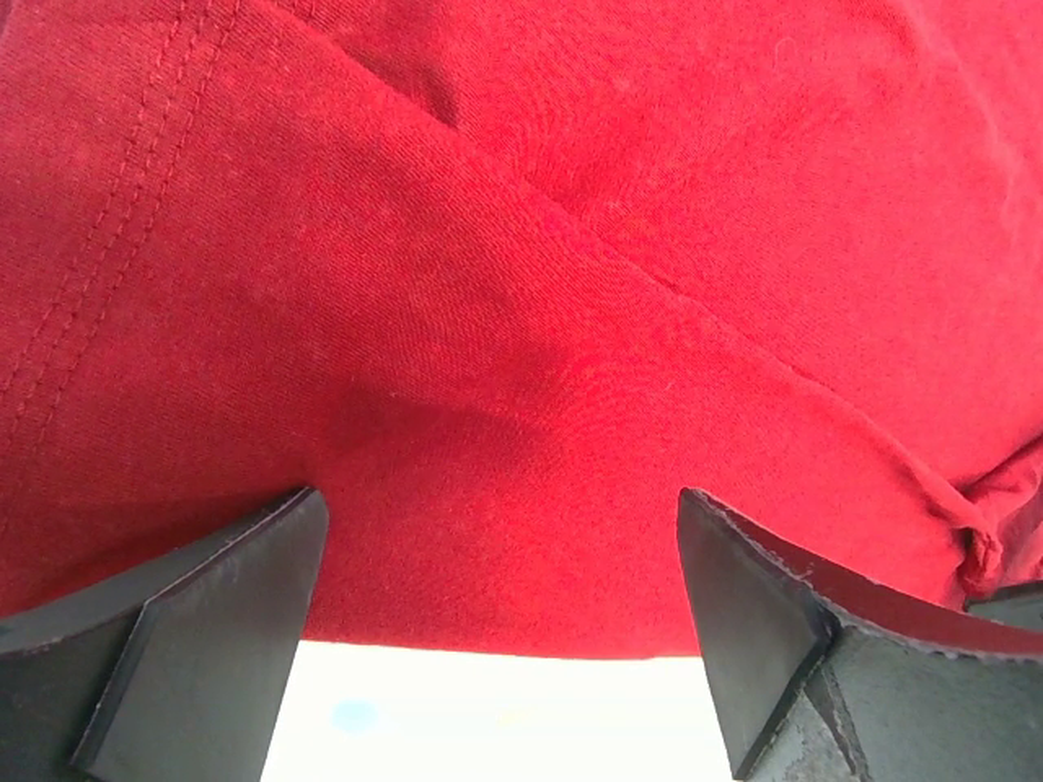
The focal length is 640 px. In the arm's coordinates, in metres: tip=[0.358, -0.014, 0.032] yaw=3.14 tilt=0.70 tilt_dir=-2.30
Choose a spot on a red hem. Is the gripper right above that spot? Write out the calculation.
Red hem: pixel (488, 489)
Spot straight below the gripper: (470, 476)
Offset right in the picture ~ 0.005 m
Offset up in the picture ~ -0.005 m
Picture right, in the arm's axes = (cos(yaw), sin(yaw)) = (cos(3.14), sin(3.14)) = (-1.000, 0.002)
Picture up, in the arm's axes = (-sin(yaw), cos(yaw)) = (-0.002, -1.000)
Move = offset right * picture right + offset up * picture up = 0.005 * (-1.000, 0.002) + (-0.005) * (-0.002, -1.000) = (-0.005, 0.005) m
Target = tip + move = (0.358, -0.014) + (-0.005, 0.005) = (0.353, -0.009) m
Length of the move = sqrt((-0.005)**2 + 0.005**2) = 0.007 m
Lined up (within 0.02 m)? 0.007 < 0.02, so yes
